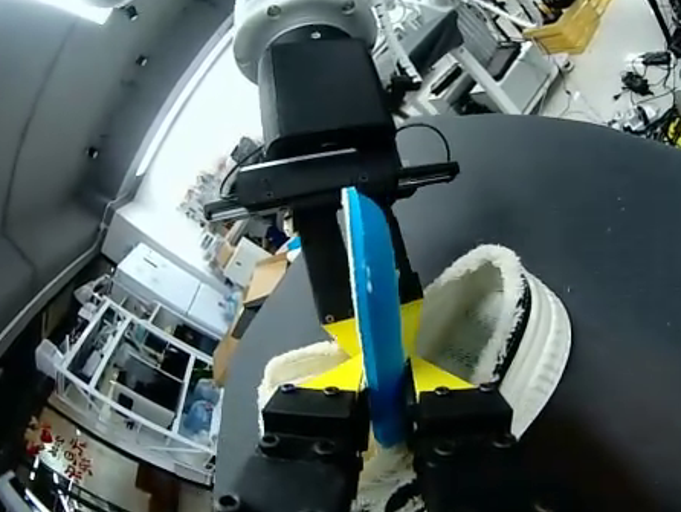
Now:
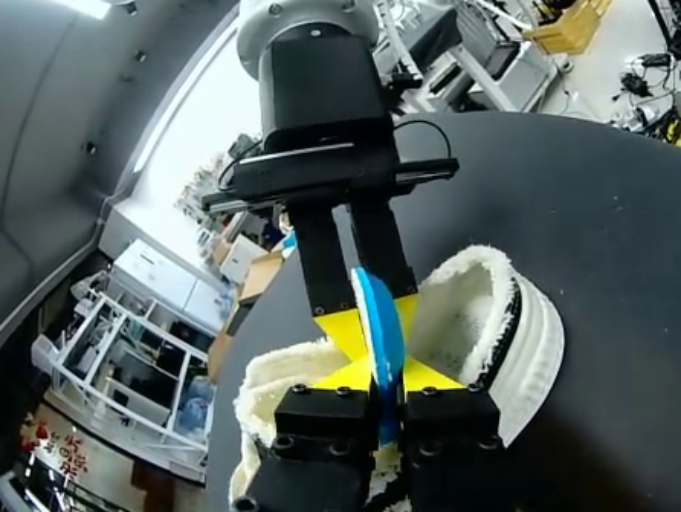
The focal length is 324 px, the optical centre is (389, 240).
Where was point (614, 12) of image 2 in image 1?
[614, 11]
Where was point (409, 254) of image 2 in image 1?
[414, 258]
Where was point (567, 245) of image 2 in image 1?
[572, 244]
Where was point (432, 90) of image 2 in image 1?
[434, 92]
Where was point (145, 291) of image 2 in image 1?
[149, 294]
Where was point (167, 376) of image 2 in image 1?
[171, 379]
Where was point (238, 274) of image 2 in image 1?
[243, 277]
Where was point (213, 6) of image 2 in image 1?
[214, 10]
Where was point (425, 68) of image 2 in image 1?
[426, 69]
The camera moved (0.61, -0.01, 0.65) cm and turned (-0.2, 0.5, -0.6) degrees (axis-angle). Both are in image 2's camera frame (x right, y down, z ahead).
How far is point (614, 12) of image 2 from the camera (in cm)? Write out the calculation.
Same point in image 1: (614, 11)
Lens distortion: too large to triangulate
Depth ~ 138.4 cm
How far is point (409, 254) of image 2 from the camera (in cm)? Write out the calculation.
Same point in image 1: (414, 258)
Lens distortion: small
Without the rotation = (414, 258) rotated by (0.2, -0.5, 0.6) degrees = (411, 257)
Disparity in y = 257 - 254 = 3 px, too small to triangulate
Depth ~ 28.7 cm
